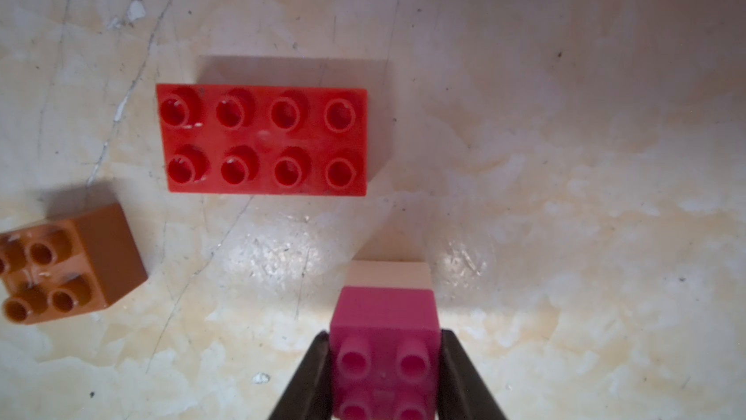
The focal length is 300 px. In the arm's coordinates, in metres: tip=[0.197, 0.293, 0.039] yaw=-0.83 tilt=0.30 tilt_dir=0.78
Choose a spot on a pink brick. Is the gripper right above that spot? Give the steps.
Pink brick: at (385, 327)
Going straight down, the gripper lands at: (383, 357)
Error right in the picture ≈ 0.001 m
Error up in the picture ≈ 0.016 m
Picture right, in the arm's axes = (cos(yaw), sin(yaw)) = (cos(-0.83), sin(-0.83)) = (0.675, -0.738)
Picture up, in the arm's axes = (-sin(yaw), cos(yaw)) = (0.738, 0.675)
Move = error right × picture right + error up × picture up = 0.001 × (0.675, -0.738) + 0.016 × (0.738, 0.675) = (0.012, 0.010) m
Goal = tip + move = (0.197, 0.293) + (0.012, 0.010) = (0.209, 0.303) m
Distance to move = √(0.012² + 0.010²) = 0.016 m
Lined up (within 0.02 m)? 0.016 < 0.02, so yes
